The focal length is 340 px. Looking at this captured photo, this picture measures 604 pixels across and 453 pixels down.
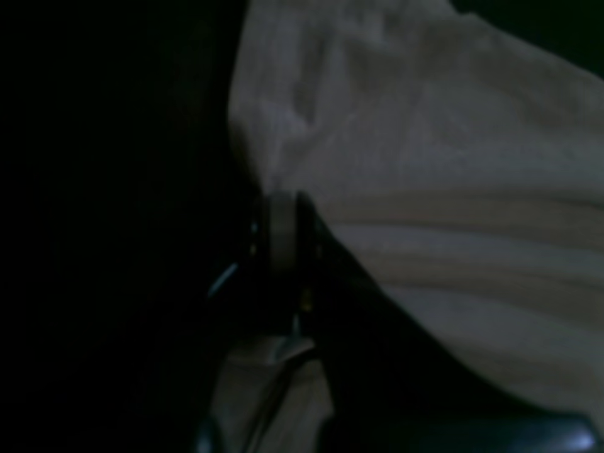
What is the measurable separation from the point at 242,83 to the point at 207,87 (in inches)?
0.44

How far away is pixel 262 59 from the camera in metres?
0.109

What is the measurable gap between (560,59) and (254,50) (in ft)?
0.390

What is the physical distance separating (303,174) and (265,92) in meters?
0.029

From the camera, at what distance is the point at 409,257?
0.136 metres

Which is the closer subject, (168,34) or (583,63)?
(168,34)

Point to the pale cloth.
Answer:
[462,188]

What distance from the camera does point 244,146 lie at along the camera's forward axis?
0.109 meters

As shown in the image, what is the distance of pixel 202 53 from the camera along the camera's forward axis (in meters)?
0.104

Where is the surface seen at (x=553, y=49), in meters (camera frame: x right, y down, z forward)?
(0.096, -0.068, 0.138)

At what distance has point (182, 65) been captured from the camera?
10.3cm

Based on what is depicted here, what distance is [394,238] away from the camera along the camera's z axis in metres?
0.134

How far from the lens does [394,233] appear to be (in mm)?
134

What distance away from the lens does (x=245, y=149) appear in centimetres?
11.0

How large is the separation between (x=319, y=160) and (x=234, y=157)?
0.097ft

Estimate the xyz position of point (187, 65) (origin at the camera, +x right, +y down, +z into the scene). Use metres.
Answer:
(-0.036, -0.050, 0.103)
